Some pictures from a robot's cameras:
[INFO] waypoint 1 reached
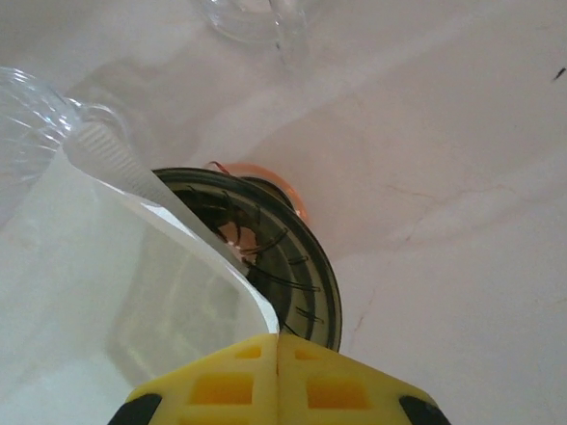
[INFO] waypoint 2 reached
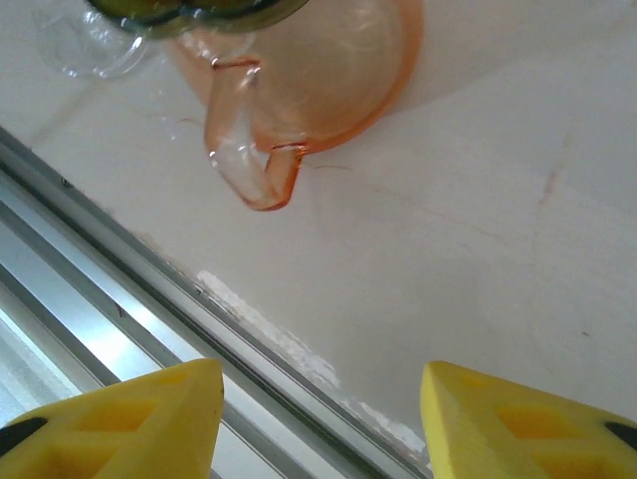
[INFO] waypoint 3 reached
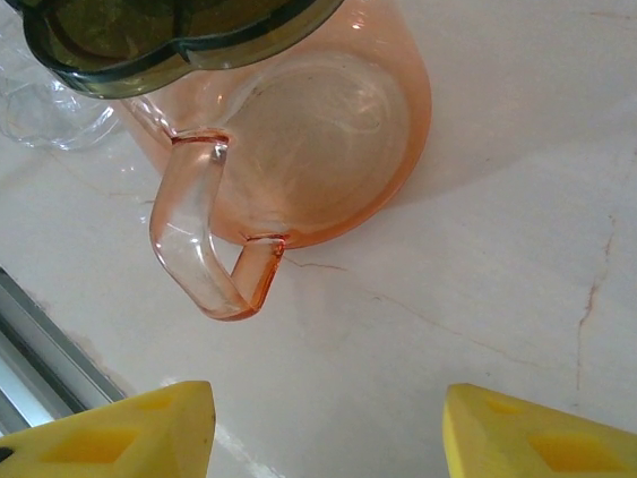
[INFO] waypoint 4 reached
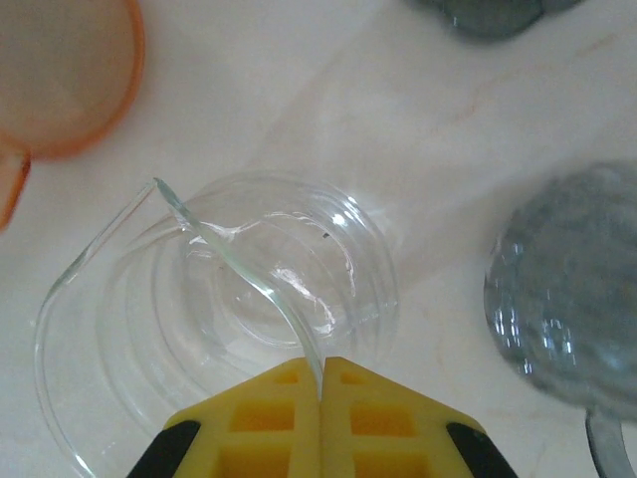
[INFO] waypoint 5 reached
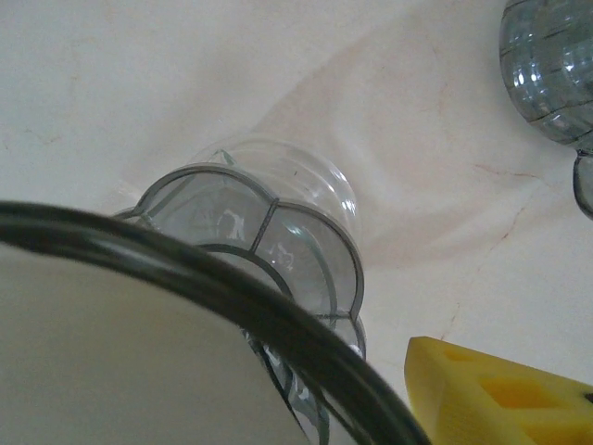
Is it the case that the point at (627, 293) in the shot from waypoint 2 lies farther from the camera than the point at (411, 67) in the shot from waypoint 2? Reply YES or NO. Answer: NO
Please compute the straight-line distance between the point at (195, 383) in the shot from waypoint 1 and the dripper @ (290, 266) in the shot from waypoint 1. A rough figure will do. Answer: My estimate is 0.08 m.
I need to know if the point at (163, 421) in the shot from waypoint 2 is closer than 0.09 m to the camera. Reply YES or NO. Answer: YES
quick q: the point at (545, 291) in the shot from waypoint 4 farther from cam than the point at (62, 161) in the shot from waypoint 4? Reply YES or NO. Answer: NO
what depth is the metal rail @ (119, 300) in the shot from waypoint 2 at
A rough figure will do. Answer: About 0.20 m.
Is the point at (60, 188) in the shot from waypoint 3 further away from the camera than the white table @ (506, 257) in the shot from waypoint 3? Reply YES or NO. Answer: YES
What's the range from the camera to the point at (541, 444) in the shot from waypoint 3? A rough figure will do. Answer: Approximately 0.07 m.
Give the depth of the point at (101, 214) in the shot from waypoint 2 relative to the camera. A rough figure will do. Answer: Close to 0.21 m.
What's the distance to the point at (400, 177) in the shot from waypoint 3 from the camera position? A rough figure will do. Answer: Maybe 0.16 m.
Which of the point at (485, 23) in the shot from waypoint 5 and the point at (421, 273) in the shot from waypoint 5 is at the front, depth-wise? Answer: Pretty sure it's the point at (485, 23) in the shot from waypoint 5.
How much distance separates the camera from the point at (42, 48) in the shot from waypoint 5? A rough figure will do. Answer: Depth: 0.20 m.
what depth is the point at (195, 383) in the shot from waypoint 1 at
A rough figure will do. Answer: It's 0.07 m away.
